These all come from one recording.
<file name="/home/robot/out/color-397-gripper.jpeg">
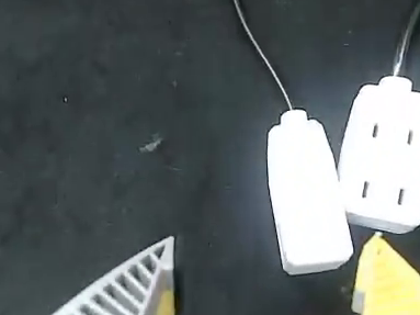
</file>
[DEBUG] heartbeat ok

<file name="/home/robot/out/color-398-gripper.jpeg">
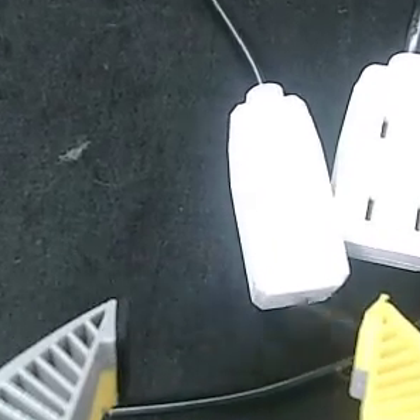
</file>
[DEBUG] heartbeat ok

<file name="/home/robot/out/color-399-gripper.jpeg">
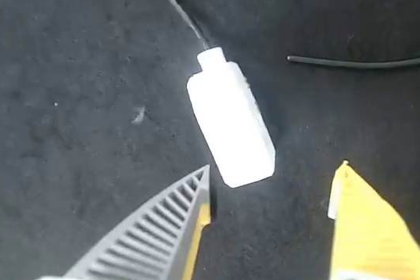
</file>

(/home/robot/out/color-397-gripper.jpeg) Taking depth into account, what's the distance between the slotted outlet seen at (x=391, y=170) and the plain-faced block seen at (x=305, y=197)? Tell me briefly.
approx 0.032 m
